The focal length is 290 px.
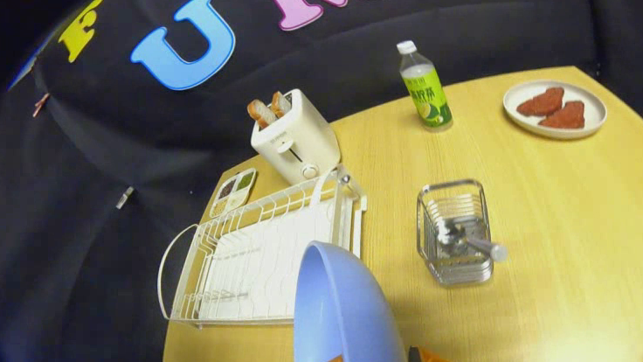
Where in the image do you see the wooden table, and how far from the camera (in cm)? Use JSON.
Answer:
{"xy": [592, 261], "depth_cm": 20.3}

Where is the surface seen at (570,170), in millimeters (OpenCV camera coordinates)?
(350, -41, 302)

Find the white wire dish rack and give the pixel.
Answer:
[260,256]

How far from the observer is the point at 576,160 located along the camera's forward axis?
1.003ft

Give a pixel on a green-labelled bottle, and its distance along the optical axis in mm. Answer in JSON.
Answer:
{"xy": [425, 87], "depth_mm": 444}

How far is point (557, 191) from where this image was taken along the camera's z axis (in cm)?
29.3

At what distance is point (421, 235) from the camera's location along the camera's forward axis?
300 mm

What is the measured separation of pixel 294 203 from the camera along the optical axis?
22.73 inches

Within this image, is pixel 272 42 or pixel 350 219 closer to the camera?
pixel 350 219

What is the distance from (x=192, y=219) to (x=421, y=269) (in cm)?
100.5

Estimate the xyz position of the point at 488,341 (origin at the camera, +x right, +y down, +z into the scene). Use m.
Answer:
(0.171, 0.190, 0.217)

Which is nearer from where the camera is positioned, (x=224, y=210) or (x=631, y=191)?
(x=631, y=191)

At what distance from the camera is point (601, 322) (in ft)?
0.486

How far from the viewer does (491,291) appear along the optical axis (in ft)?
0.844

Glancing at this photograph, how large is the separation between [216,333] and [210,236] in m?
0.276

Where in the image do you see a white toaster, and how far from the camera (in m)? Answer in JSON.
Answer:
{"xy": [295, 140], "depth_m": 0.526}

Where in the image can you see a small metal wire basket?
(456, 233)

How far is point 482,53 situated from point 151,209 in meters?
1.256

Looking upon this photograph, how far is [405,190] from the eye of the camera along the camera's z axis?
1.484 feet

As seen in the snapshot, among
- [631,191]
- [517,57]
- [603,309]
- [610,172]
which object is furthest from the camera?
[517,57]

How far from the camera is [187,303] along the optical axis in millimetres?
569

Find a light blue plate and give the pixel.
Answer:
(349, 339)

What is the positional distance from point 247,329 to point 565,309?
487 mm
